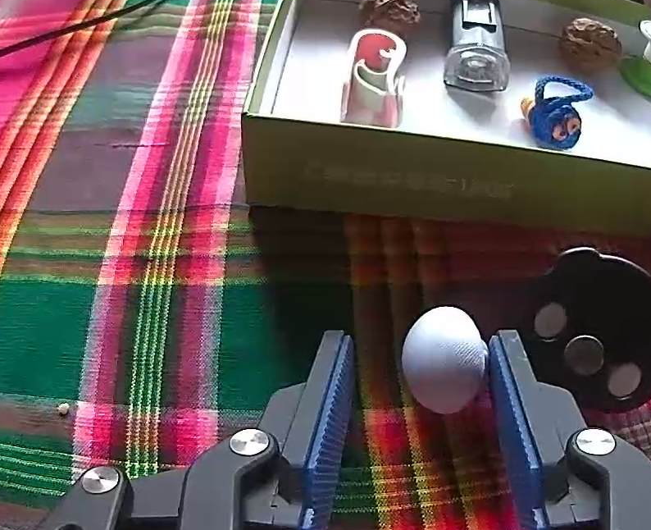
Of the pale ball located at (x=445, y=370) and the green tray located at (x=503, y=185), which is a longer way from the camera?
Farther: the green tray
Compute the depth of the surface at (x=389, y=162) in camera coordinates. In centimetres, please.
Approximately 13.5 cm.
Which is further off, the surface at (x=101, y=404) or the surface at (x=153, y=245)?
The surface at (x=153, y=245) is further.
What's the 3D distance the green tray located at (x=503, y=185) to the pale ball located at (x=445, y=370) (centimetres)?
approx 6.2 cm
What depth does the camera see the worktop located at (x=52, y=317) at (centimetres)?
Somewhere near 13.2 cm.
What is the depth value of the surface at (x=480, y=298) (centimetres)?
About 14.3 cm.
